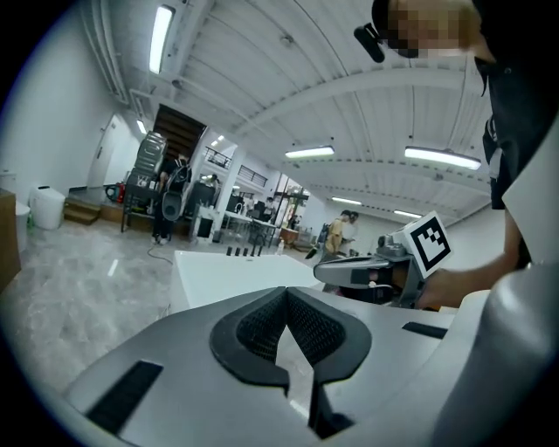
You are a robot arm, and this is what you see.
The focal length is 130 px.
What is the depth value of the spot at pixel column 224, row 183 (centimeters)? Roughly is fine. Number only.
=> 314
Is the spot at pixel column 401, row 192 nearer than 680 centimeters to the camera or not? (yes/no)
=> yes
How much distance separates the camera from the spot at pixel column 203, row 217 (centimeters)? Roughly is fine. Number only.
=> 252
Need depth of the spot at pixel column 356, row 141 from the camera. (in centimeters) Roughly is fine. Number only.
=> 213
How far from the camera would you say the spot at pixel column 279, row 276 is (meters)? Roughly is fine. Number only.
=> 1.18
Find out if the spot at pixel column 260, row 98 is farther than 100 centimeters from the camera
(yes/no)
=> yes
